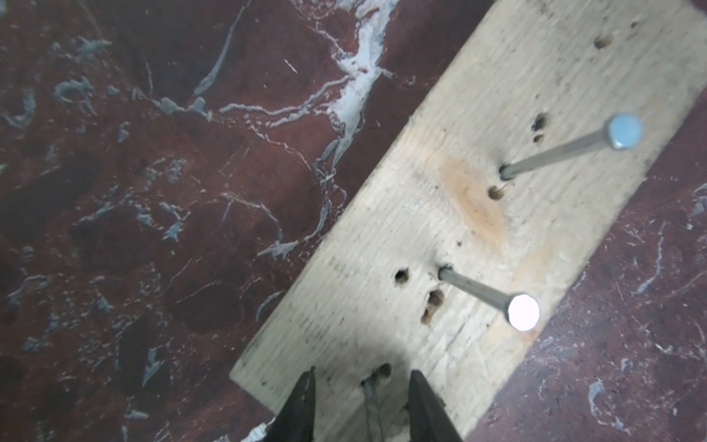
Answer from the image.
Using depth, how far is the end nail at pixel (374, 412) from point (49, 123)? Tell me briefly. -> Around 7.3 in, point to point.
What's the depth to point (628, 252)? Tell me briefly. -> About 5.5 in.
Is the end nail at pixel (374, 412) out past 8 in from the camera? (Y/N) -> N.
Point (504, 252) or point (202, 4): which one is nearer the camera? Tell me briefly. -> Going with point (504, 252).
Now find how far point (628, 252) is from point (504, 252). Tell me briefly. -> Looks like 3.7 in.
